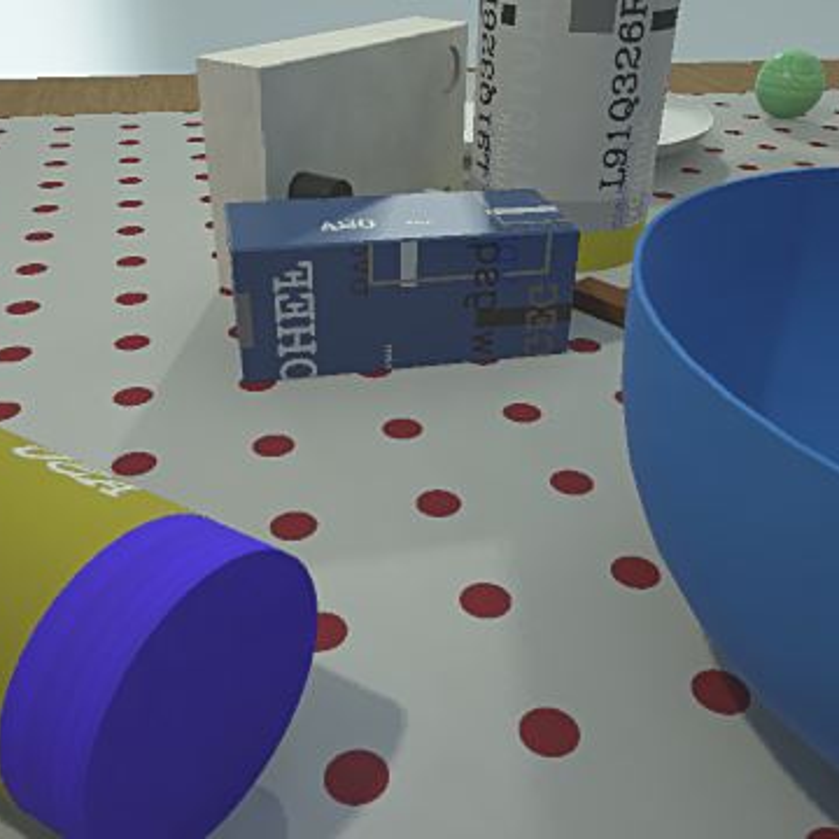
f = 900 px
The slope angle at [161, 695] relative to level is 90 degrees.
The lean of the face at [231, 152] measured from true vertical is 0 degrees.
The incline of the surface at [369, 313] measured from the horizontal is 90 degrees.
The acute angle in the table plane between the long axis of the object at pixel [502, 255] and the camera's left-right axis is 13 degrees.
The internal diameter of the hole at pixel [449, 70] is 0.7 inches.
